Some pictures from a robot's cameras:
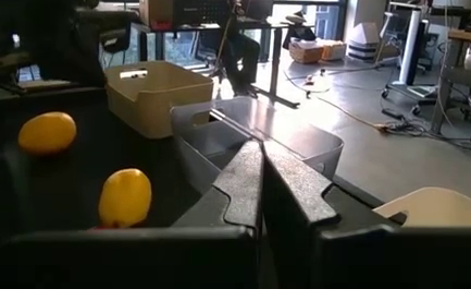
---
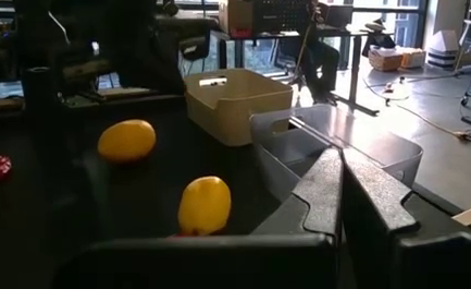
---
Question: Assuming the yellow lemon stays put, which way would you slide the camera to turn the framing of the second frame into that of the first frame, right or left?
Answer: right

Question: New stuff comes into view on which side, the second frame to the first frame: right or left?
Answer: right

